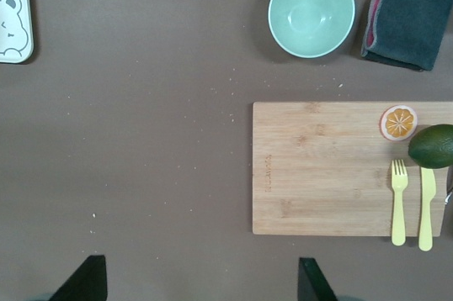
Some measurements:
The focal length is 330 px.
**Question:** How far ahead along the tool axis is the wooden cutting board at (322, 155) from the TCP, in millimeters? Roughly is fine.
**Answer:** 379

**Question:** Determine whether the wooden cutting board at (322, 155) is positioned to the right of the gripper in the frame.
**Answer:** Yep

